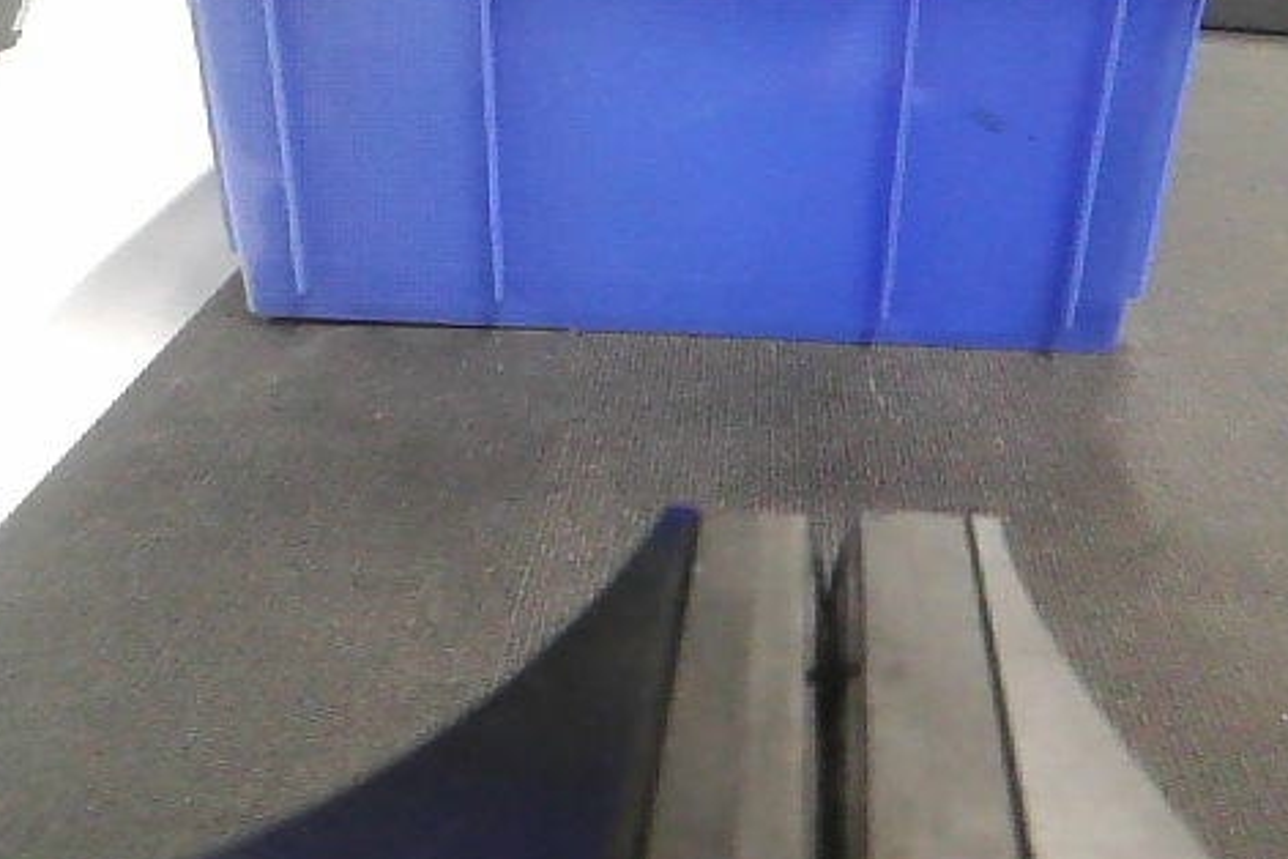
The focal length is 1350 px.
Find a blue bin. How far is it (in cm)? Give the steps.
Pixel: (698, 77)
Edge pixels: (192, 23), (1191, 66)
Apparent size = sqrt((1191 - 192)^2 + (66 - 23)^2) = 1000 px
Actual size ≈ 32.3 cm
Distance from the camera = focal length * actual size / apparent size = 1350 * 32.3 / 1000 = 43.6 cm
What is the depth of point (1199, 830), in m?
0.285
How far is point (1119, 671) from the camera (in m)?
0.333
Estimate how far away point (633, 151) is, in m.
0.447
